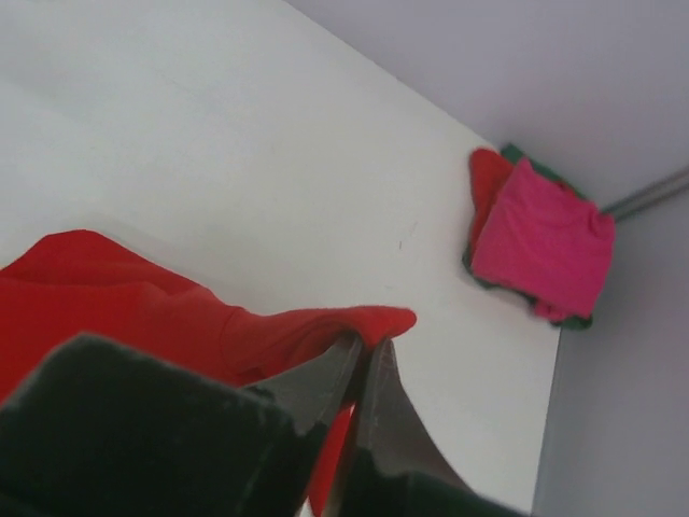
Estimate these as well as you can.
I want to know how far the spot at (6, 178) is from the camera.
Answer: About 12.6 in
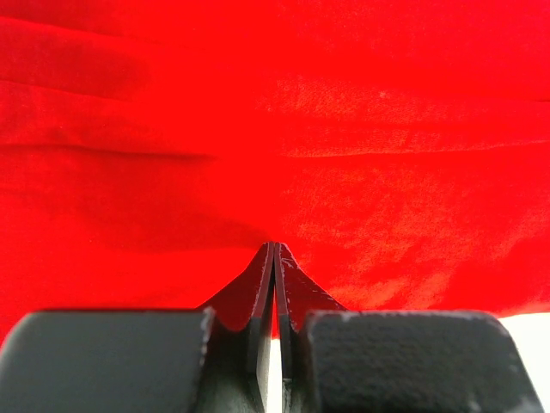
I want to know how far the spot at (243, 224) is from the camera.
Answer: About 6.0 in
